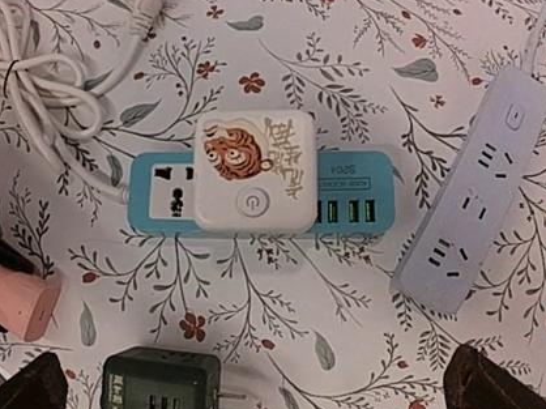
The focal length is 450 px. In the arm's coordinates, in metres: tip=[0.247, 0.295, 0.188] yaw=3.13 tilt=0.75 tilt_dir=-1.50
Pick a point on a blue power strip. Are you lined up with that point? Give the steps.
Blue power strip: at (359, 175)
Spot straight below the gripper: (277, 324)
Gap right in the image ~ 0.051 m
Gap up in the image ~ 0.085 m
Image right, in the arm's axes = (cos(yaw), sin(yaw)) = (cos(3.13), sin(3.13)) = (-1.000, 0.012)
Image up, in the arm's axes = (-sin(yaw), cos(yaw)) = (-0.012, -1.000)
Move = gap right * image right + gap up * image up = 0.051 * (-1.000, 0.012) + 0.085 * (-0.012, -1.000) = (-0.052, -0.084) m
New position = tip + move = (0.247, 0.295) + (-0.052, -0.084) = (0.195, 0.211) m
Length of the move = sqrt((-0.052)**2 + (-0.084)**2) = 0.099 m
Lined up (within 0.02 m)? 0.099 >= 0.02, so no
